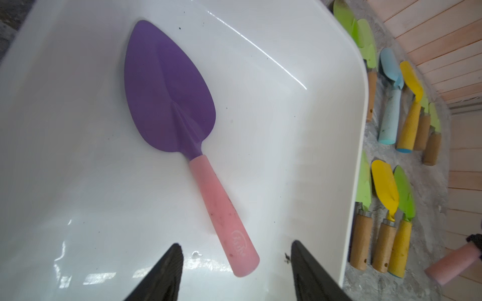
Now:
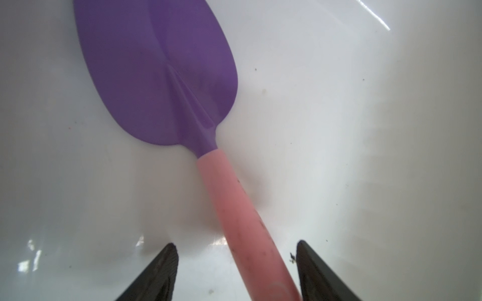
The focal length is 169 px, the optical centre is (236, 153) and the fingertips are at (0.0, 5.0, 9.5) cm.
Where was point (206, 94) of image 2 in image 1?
[195, 121]
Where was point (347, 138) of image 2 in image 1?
[284, 152]
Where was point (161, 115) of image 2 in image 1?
[167, 133]
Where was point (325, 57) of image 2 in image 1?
[269, 101]
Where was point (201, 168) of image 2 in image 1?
[192, 167]
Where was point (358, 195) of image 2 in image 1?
[293, 189]
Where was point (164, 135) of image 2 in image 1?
[168, 145]
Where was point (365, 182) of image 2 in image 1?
[297, 181]
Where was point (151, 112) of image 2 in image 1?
[162, 131]
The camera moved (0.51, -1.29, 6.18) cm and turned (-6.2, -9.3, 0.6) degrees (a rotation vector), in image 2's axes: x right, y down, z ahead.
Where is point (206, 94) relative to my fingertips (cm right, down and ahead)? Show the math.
Match in image 1: (195, 121)
Lens distortion: small
Without the rotation = (195, 121) rotated by (6.2, 9.3, -0.6) degrees = (222, 103)
Shift in x = 222 − 206 = 16 px
Pixels from centre = 222 − 236 = -14 px
Depth = (focal length × move right − pixels from centre × move ahead) / shift = (169 × 0.51 − (-14) × 6.18) / 16 = (86.19 − (-86.52)) / 16 = 172.71 / 16 = 10.8 cm
Right of the camera ≈ -1.9 cm
Down from the camera ≈ -3.5 cm
From the fingertips = (right, down, depth) − fingertips = (-1.9, -3.5, 10.8) − (0.0, 5.0, 9.5) = (-1.9, -8.5, 1.3) cm
Would closing now pinch that exact spot? no
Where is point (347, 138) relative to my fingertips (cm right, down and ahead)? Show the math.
Match in image 1: (284, 152)
Lens distortion: small
Without the rotation = (284, 152) rotated by (6.2, 9.3, -0.6) degrees = (316, 132)
Shift in x = 316 − 347 = -31 px
Pixels from centre = 316 − 236 = 80 px
Depth = (focal length × move right − pixels from centre × move ahead) / shift = (169 × 0.51 − 80 × 6.18) / (-31) = (86.19 − 494.4) / (-31) = -408.21 / (-31) = 13.2 cm
Right of the camera = (x − centre x) × depth / focal length = (347 − 236) × 13.2 / 169 = 8.7 cm
Down from the camera = (y − centre y) × depth / focal length = (138 − 153) × 13.2 / 169 = -1.2 cm
From the fingertips = (right, down, depth) − fingertips = (8.7, -1.2, 13.2) − (0.0, 5.0, 9.5) = (8.7, -6.2, 3.7) cm
Would closing now pinch that exact spot? no
